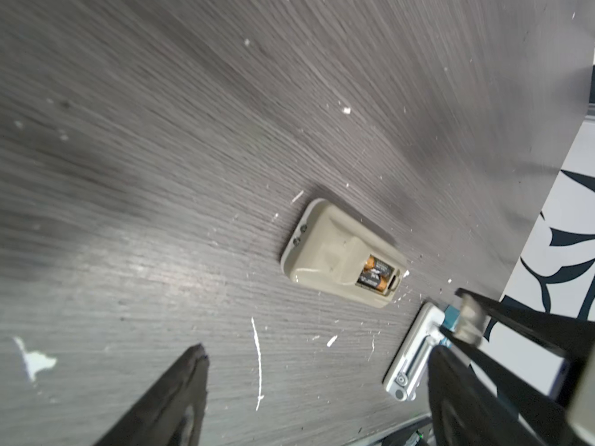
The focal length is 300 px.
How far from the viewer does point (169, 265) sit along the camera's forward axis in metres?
0.144

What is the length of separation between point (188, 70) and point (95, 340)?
0.113 meters

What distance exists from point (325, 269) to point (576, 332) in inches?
5.60

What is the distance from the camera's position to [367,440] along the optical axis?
39.8 centimetres

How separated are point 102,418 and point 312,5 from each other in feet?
0.685

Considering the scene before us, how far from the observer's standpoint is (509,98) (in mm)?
327

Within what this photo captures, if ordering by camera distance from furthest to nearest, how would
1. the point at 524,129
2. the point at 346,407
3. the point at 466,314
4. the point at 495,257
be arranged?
1. the point at 495,257
2. the point at 524,129
3. the point at 346,407
4. the point at 466,314

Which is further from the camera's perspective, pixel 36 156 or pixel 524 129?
pixel 524 129

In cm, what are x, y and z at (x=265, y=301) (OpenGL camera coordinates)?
(-1.9, -4.5, -19.2)

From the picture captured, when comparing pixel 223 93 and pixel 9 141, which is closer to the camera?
pixel 9 141

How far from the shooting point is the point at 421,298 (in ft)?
1.179

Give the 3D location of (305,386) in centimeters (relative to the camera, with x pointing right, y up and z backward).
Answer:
(0.8, -12.4, -25.9)

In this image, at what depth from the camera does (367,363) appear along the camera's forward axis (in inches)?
12.68

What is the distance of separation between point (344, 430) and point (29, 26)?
15.30 inches

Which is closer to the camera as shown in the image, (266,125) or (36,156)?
(36,156)

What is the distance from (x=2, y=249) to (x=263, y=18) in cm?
12.5

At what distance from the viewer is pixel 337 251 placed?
0.612 ft

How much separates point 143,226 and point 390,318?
10.63 inches

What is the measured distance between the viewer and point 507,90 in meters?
0.313

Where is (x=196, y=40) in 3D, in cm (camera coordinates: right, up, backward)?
(-3.9, 6.7, -11.4)

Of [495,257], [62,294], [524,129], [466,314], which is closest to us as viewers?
[62,294]

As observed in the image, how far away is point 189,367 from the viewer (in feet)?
0.275

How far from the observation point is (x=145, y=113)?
4.48 inches
